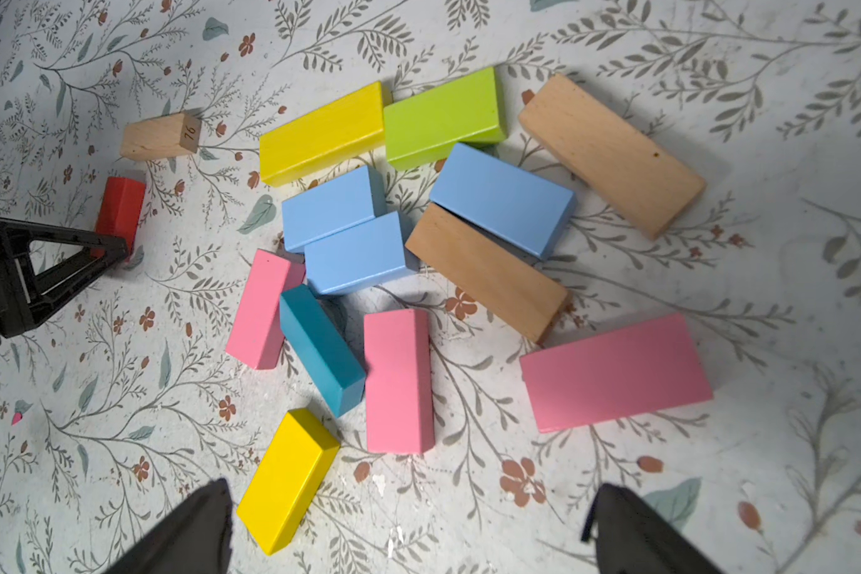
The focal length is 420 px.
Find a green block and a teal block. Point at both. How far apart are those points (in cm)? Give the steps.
Green block: pixel (442, 116), depth ≈ 20.7 cm
Teal block: pixel (322, 355), depth ≈ 19.9 cm
Offset across the image ≈ 12.2 cm
Depth offset = 20.7 − 19.9 = 0.8 cm
Distance = √(offset across the image² + depth offset²) = √(12.2² + 0.8²) = 12.2 cm
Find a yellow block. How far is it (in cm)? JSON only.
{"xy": [322, 131], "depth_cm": 24.2}
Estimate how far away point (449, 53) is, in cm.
22.8
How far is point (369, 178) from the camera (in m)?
0.22
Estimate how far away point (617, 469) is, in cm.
16.3
